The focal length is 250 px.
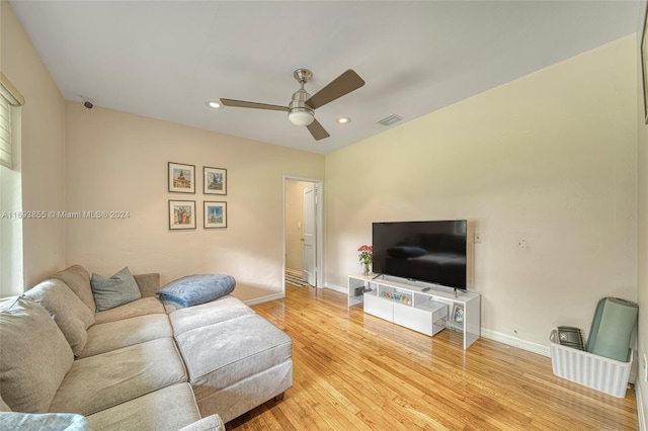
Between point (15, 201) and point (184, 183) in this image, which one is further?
point (184, 183)

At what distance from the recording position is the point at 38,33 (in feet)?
5.53

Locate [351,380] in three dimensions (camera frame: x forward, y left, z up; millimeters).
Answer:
(1962, -221, -1316)

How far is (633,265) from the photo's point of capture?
1841 millimetres

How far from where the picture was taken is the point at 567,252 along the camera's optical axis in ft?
6.90

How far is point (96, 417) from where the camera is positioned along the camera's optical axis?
1.08 metres

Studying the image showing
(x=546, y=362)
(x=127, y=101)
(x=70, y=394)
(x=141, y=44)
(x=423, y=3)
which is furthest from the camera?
(x=127, y=101)

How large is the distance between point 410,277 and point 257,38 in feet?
9.33

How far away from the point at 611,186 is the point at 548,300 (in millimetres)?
1049

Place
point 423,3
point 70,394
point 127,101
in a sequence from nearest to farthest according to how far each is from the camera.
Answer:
point 70,394 → point 423,3 → point 127,101

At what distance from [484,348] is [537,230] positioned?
48.3 inches

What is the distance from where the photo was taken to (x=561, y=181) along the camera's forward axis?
213 cm

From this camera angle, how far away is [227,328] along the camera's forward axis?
188cm

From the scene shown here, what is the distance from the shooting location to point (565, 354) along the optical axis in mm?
1905

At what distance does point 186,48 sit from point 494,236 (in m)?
3.20

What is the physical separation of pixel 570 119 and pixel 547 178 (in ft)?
1.64

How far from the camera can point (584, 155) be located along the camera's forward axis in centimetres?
203

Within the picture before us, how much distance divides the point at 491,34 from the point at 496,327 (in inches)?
102

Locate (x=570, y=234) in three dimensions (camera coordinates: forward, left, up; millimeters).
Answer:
(2092, -2090, -159)

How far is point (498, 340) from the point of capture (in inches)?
98.0

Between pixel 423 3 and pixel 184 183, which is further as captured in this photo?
pixel 184 183

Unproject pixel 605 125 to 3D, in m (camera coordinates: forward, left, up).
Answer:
(1.93, -2.21, 0.70)

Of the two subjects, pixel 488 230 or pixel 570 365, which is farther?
pixel 488 230
